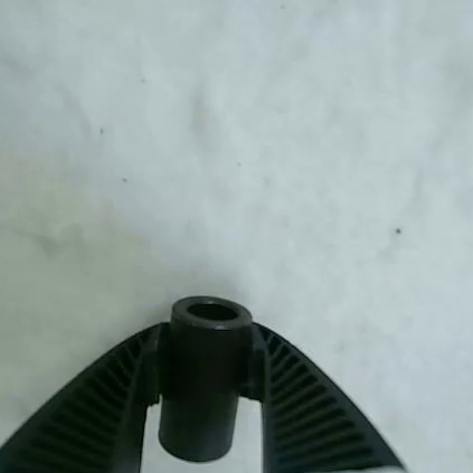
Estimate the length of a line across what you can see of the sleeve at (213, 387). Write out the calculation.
True size ≈ 3.9 cm
Opposite edges: (206, 462), (223, 300)
Size in the image = sqrt((223 - 206)^2 + (462 - 300)^2) = 163 px
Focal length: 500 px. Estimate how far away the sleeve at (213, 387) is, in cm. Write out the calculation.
Distance = focal length * true size / size in the image = 500 * 3.9 / 163 = 12.0 cm
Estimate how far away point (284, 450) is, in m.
0.09
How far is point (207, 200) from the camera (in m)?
0.12
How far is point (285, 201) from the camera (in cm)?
12.0
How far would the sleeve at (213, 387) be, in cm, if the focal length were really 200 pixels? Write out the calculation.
Distance = focal length * true size / size in the image = 200 * 3.9 / 163 = 4.8 cm
